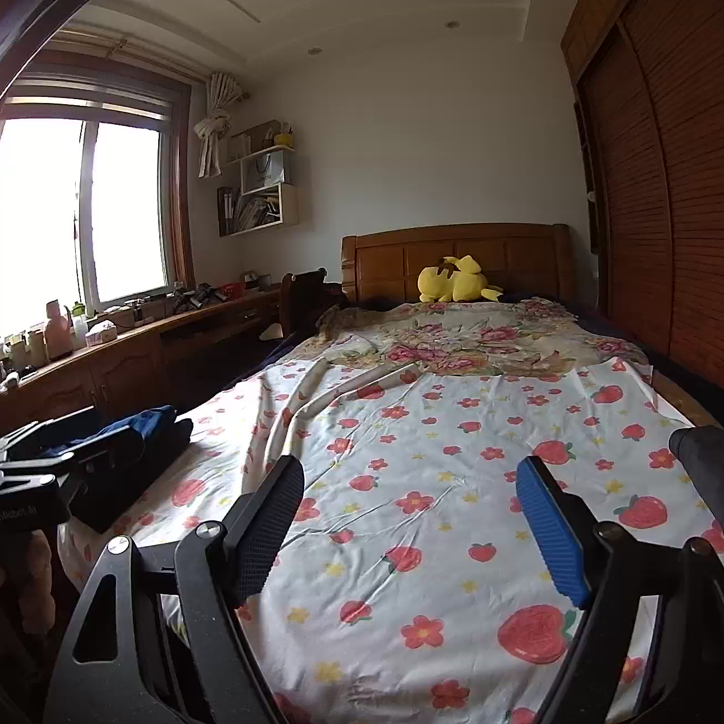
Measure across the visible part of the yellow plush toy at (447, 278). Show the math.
True size ≈ 38.0 cm
Edge pixels: (417, 279), (485, 277)
Apparent size = √((485 − 417)² + (279 − 277)²) = 68 px
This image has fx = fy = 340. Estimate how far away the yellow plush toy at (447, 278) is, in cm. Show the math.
Distance from the camera = focal length × true size ÷ apparent size = 340 × 38.0 ÷ 68 = 190.0 cm
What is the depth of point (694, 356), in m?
0.87
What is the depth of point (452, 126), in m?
1.79
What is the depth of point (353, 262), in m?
2.12
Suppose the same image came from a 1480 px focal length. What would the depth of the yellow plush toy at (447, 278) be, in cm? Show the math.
Distance from the camera = focal length × true size ÷ apparent size = 1480 × 38.0 ÷ 68 = 827.1 cm
